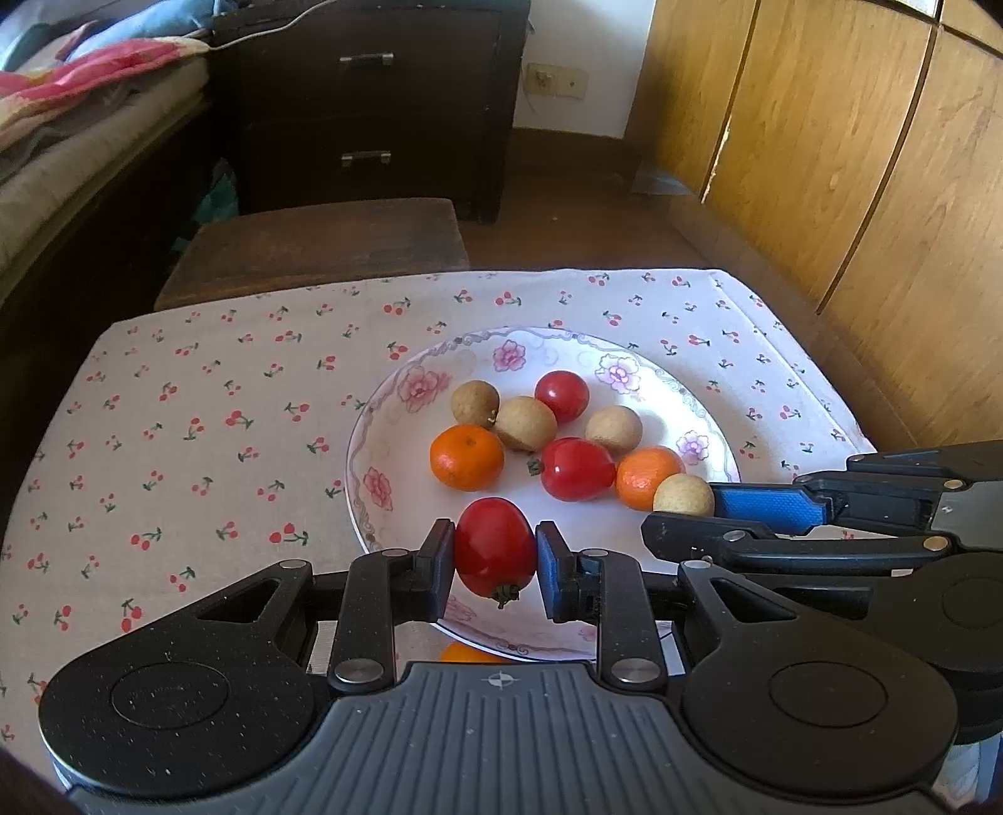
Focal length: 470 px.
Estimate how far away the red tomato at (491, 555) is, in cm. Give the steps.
True size ≈ 3.0 cm
Opposite edges: (471, 591), (518, 509)
Size in the image = √((518 − 471)² + (591 − 509)²) = 95 px
Depth = focal length × true size / size in the image = 470 × 3.0 / 95 = 14.8 cm
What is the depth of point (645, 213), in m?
1.08
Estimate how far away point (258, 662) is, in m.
0.06
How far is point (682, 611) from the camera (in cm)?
8.7
